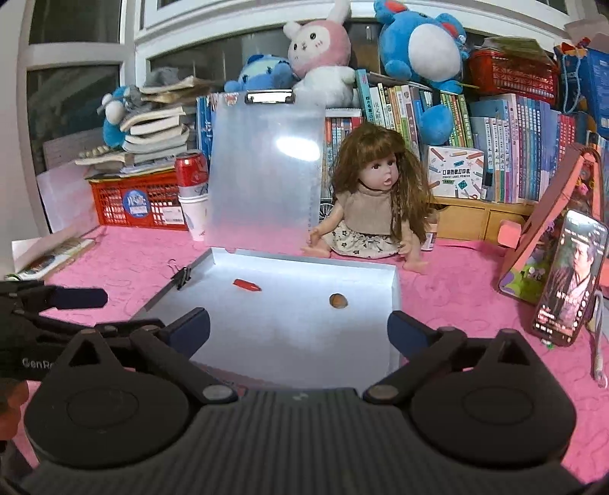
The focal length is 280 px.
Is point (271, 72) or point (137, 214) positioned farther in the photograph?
point (137, 214)

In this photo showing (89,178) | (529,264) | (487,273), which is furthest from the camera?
(89,178)

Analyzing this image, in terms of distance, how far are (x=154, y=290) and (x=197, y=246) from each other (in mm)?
160

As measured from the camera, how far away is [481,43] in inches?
18.27

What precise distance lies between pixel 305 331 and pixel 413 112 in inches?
18.61

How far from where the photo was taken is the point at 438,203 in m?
0.51

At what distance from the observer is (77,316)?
33.3 centimetres

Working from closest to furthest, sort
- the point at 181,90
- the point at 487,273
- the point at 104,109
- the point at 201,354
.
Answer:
1. the point at 201,354
2. the point at 487,273
3. the point at 181,90
4. the point at 104,109

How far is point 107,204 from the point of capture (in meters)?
0.68

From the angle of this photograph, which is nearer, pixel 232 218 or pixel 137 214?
pixel 232 218

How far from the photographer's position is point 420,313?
346 mm

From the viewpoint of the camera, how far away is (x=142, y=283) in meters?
0.43

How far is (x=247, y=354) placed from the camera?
294mm

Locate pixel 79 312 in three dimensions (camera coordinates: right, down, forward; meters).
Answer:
(-0.357, 0.112, 0.342)

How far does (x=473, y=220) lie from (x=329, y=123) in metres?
0.35

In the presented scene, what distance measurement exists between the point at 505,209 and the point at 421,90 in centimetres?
29.8

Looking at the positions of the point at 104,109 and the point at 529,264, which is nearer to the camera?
the point at 529,264

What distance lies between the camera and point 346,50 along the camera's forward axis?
1.706 feet

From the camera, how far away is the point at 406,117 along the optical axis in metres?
0.52

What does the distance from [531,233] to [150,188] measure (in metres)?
0.78

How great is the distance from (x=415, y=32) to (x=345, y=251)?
1.527 feet

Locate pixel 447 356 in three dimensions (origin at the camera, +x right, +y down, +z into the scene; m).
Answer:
(0.041, 0.032, 0.069)

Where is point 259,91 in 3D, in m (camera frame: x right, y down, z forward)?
(-0.084, -0.303, 0.506)
